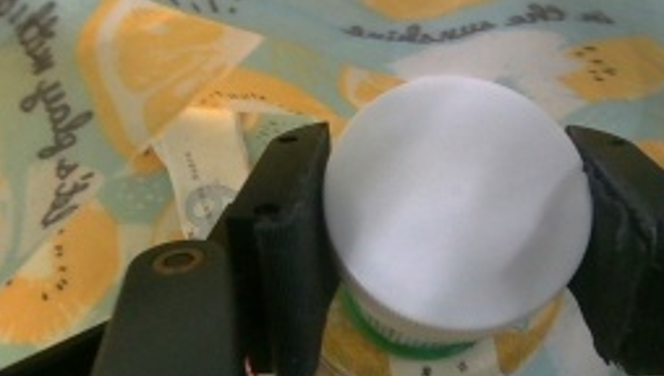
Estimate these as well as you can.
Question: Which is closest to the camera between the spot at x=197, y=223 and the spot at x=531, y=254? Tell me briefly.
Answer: The spot at x=531, y=254, it seems.

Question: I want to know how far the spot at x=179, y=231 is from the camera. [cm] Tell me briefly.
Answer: Depth: 16.7 centimetres.

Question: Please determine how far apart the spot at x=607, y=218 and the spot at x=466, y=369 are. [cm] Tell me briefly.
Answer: roughly 5.3 centimetres

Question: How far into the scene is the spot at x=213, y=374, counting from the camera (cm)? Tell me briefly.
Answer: Looks like 5.8 centimetres.

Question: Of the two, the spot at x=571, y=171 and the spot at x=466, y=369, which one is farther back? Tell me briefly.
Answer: Probably the spot at x=466, y=369.

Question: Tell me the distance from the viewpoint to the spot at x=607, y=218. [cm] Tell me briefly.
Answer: Somewhere near 8.2 centimetres.

